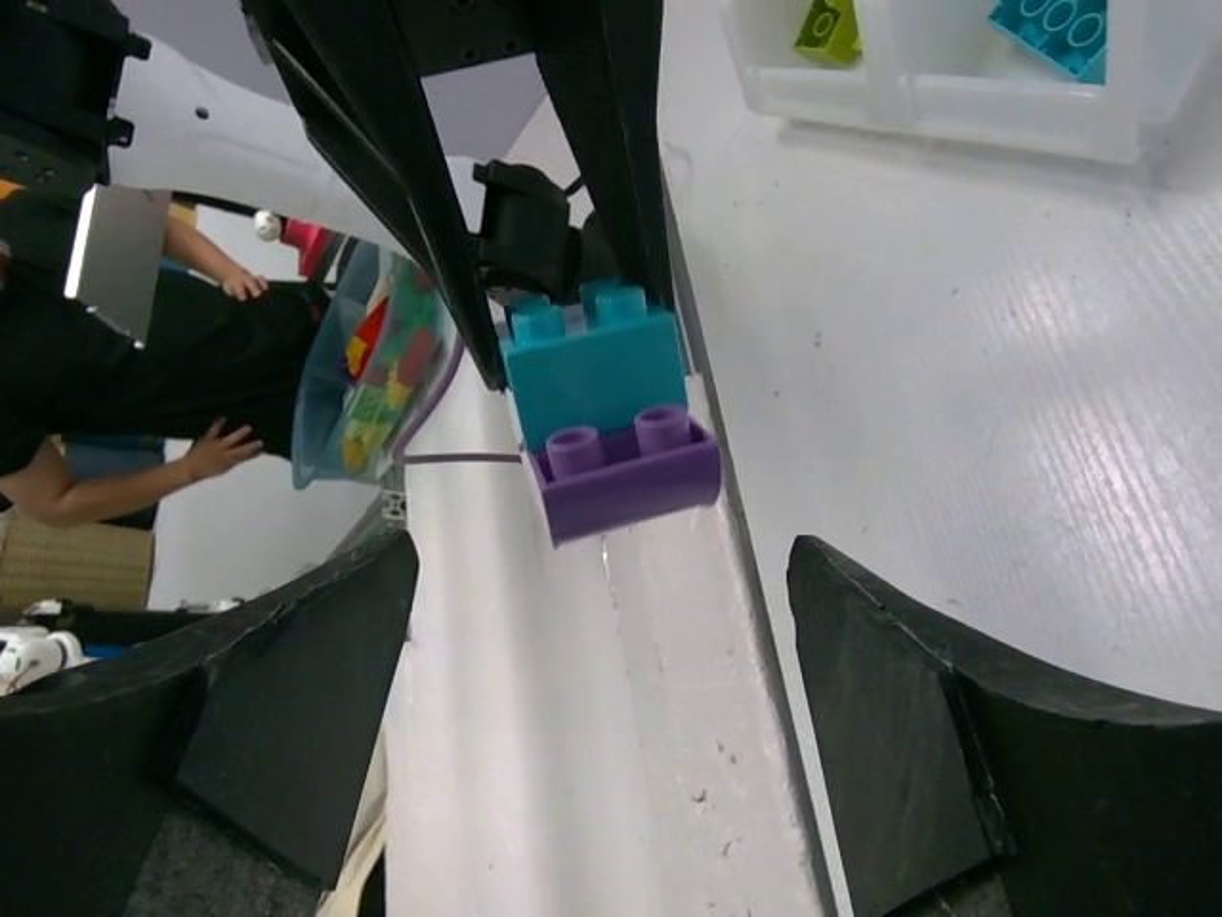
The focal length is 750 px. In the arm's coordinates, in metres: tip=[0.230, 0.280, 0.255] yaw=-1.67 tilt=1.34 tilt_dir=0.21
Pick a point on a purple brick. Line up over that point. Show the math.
Purple brick: at (629, 480)
Where the gripper would land: (1102, 619)
Gap right in the picture: about 0.026 m (measured in the arm's xy plane; from this camera angle, the point appears left of the landing spot)
Gap up in the picture: about 0.006 m
Picture right, in the arm's axes = (cos(yaw), sin(yaw)) = (cos(-1.67), sin(-1.67)) = (-0.099, -0.995)
Picture up, in the arm's axes = (-sin(yaw), cos(yaw)) = (0.995, -0.099)
Move = gap right * picture right + gap up * picture up = 0.026 * (-0.099, -0.995) + 0.006 * (0.995, -0.099) = (0.003, -0.026) m
New position = tip + move = (0.230, 0.280) + (0.003, -0.026) = (0.233, 0.254) m
Length of the move = sqrt(0.003^2 + (-0.026)^2) = 0.026 m
Already lined up (within 0.02 m)? 0.026 >= 0.02, so no
